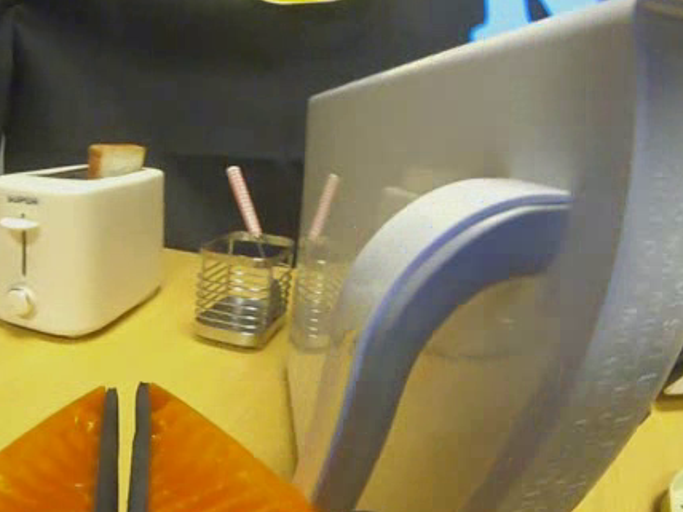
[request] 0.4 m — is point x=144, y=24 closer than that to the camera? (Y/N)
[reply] N.
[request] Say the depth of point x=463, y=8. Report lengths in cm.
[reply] About 67.0 cm.
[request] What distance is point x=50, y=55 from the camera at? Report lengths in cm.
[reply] About 78.3 cm.
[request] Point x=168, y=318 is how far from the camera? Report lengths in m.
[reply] About 0.531 m.
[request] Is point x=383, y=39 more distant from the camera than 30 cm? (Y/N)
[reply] Y.
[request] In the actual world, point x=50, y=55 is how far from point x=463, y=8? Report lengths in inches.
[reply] About 28.9 in.
